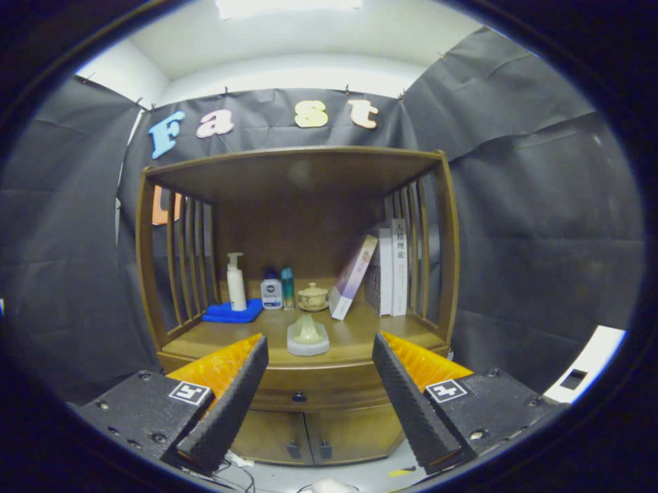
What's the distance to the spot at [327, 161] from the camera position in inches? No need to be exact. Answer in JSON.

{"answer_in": 14}

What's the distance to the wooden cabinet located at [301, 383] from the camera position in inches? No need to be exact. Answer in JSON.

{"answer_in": 11}

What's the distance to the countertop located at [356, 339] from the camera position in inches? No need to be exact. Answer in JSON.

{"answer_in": 15}

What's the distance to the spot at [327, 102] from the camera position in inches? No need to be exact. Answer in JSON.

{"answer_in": 40}

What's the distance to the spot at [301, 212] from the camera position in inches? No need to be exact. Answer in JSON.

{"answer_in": 25}

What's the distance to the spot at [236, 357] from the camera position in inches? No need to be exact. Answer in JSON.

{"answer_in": 4}

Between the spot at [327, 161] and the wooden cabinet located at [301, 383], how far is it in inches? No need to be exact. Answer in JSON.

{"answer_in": 17}

